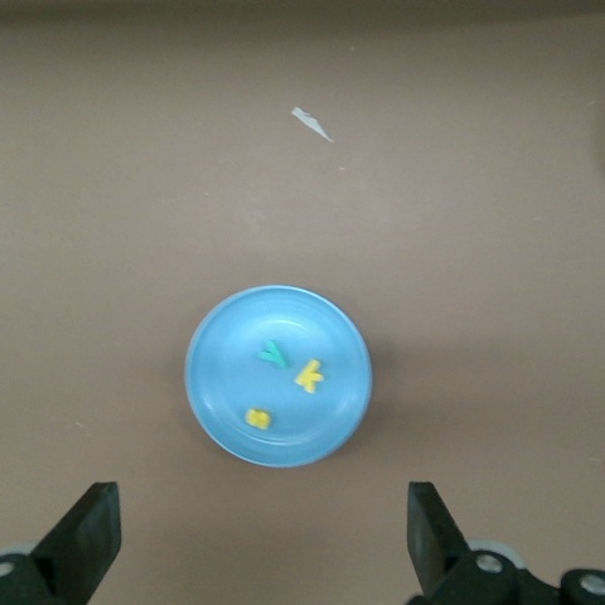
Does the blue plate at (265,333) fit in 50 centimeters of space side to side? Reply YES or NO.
YES

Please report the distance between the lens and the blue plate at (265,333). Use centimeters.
Its depth is about 53.9 centimeters.

